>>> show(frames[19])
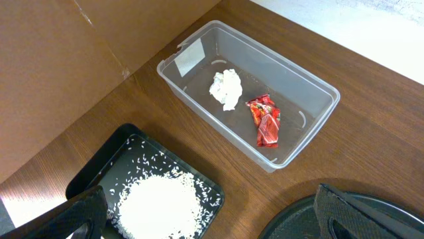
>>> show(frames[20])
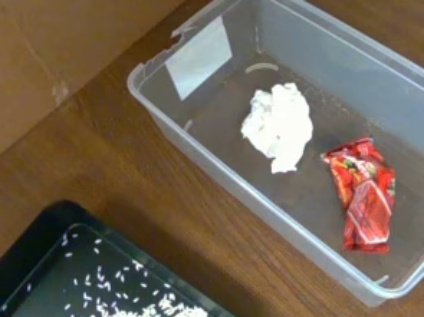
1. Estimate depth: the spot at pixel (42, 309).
453 millimeters
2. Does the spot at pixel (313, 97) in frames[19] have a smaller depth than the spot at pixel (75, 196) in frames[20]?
yes
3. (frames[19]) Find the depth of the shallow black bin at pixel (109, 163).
459 millimeters
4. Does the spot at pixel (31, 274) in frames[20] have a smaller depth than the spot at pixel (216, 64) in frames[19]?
yes
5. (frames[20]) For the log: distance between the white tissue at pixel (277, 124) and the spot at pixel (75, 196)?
232 millimeters
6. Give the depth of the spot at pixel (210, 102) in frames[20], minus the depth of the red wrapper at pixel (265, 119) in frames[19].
113 millimeters
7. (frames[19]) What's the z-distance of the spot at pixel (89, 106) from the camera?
528 millimeters
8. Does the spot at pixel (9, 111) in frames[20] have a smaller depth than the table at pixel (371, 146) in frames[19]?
no
